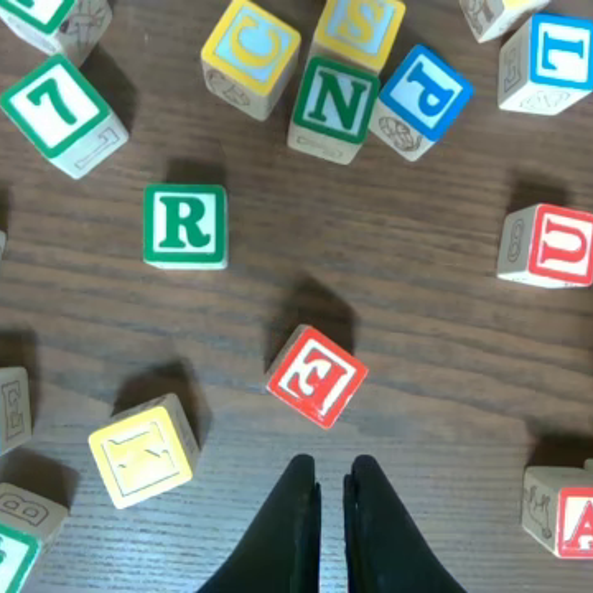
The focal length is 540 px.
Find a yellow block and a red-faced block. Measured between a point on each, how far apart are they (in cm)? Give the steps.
Yellow block: at (354, 33), depth ≈ 21.0 cm
Red-faced block: at (315, 376), depth ≈ 20.6 cm
Offset across the image ≈ 13.5 cm
Depth offset = 21.0 − 20.6 = 0.4 cm
Total distance = √(offset across the image² + depth offset²) = √(13.5² + 0.4²) = 13.5 cm
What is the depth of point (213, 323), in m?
0.230
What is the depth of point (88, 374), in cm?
22.3
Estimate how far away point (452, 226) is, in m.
0.245
